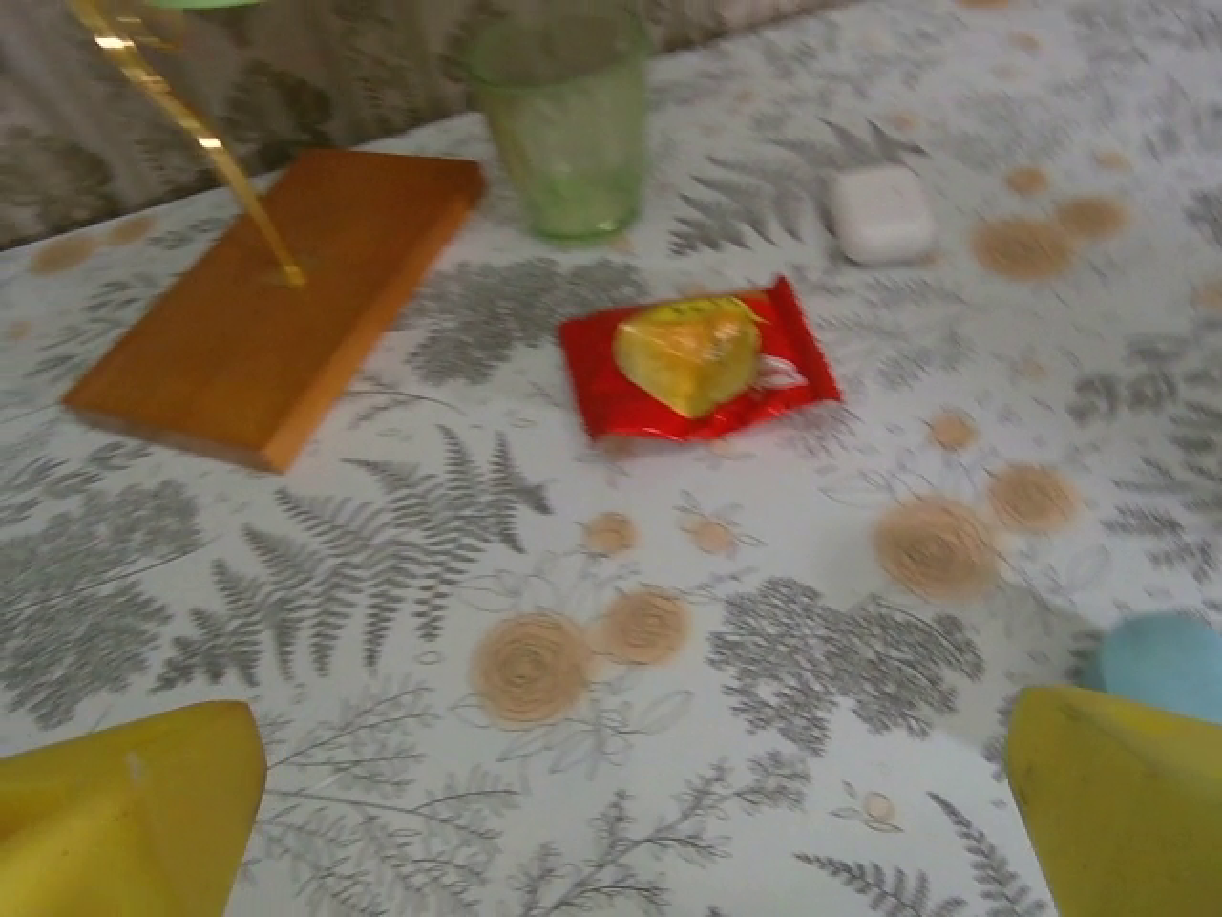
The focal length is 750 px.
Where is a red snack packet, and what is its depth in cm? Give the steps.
Location: (701, 367)
Edges: (575, 390), (817, 346)
Apparent size = √((817 − 575)² + (390 − 346)²) = 246 px
Actual size ≈ 10.1 cm
Depth = focal length × actual size ÷ apparent size = 750 × 10.1 ÷ 246 = 30.8 cm
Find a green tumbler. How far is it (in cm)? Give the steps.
Location: (554, 115)
Edges: (493, 136), (644, 116)
Apparent size = √((644 − 493)² + (136 − 116)²) = 152 px
Actual size ≈ 7.1 cm
Depth = focal length × actual size ÷ apparent size = 750 × 7.1 ÷ 152 = 35.0 cm
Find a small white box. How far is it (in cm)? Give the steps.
Location: (884, 224)
Edges: (832, 225), (929, 205)
Apparent size = √((929 − 832)² + (225 − 205)²) = 99 px
Actual size ≈ 4.4 cm
Depth = focal length × actual size ÷ apparent size = 750 × 4.4 ÷ 99 = 33.3 cm
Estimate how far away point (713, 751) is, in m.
0.23
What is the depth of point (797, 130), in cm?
42.9
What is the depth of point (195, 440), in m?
0.32
